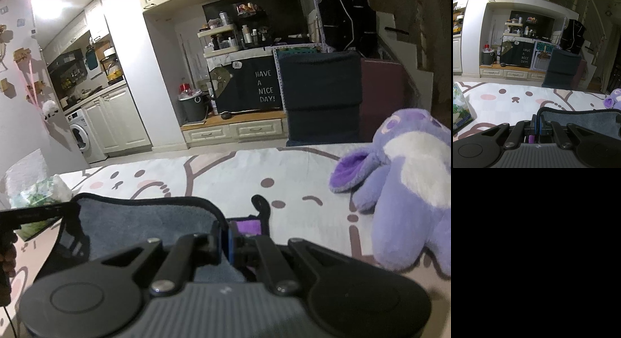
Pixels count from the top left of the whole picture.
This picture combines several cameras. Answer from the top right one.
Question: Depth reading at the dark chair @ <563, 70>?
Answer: 1.05 m

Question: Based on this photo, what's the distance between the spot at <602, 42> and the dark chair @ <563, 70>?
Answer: 1.69 m

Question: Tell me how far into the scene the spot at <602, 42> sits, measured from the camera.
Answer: 1.76 m

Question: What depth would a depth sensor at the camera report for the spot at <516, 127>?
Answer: 0.08 m

